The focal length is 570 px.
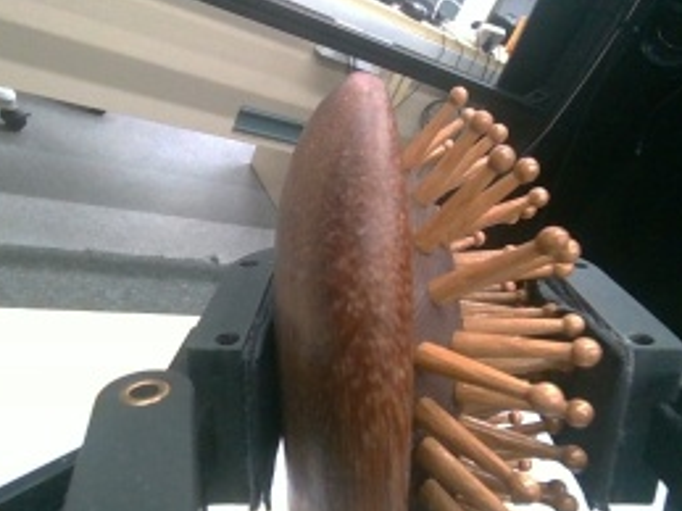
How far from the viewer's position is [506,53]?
5.018 ft

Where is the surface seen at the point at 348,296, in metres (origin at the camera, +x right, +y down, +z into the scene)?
(0.001, 0.005, 0.070)

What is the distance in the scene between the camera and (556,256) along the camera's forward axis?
88mm

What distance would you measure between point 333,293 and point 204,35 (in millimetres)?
1271

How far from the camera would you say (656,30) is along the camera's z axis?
1.20m

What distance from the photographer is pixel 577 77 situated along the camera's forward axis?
47.42 inches

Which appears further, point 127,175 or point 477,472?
point 127,175

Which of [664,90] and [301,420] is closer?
[301,420]

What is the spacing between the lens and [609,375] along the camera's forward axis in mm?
80

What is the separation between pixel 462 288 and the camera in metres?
0.09

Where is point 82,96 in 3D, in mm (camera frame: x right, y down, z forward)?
(-544, -336, 1214)

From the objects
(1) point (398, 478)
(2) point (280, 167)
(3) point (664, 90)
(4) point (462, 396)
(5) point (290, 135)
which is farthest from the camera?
(2) point (280, 167)

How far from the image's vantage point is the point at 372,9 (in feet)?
4.25

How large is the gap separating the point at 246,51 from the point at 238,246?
55.8 centimetres

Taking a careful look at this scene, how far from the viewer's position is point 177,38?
1199 mm

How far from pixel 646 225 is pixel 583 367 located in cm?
137.0

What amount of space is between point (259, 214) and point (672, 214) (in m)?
1.15

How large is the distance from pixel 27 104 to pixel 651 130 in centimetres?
174.6

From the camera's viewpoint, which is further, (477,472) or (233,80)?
(233,80)

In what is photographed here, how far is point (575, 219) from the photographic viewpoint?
1.43 m

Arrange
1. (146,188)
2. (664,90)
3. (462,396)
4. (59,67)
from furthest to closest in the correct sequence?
1. (146,188)
2. (664,90)
3. (59,67)
4. (462,396)

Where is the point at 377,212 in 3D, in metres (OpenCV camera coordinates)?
(0.005, -0.006, 0.073)

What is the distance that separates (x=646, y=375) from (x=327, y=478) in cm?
4.6
